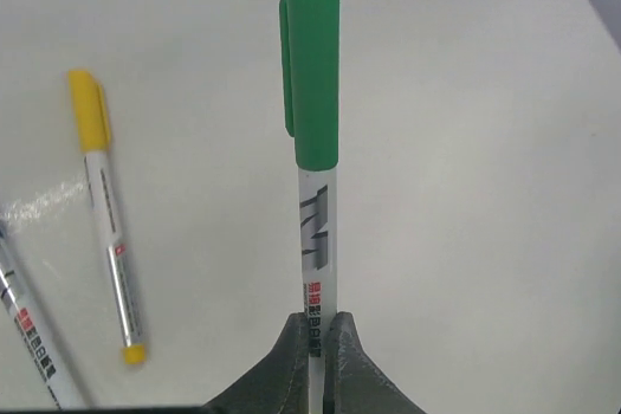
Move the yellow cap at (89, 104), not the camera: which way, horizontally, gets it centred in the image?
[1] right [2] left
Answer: [1] right
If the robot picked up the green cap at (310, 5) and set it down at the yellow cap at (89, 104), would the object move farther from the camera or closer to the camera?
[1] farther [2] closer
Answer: [1] farther
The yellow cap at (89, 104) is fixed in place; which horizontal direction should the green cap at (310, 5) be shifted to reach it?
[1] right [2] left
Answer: [2] left
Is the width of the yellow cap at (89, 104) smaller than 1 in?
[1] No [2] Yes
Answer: [2] Yes
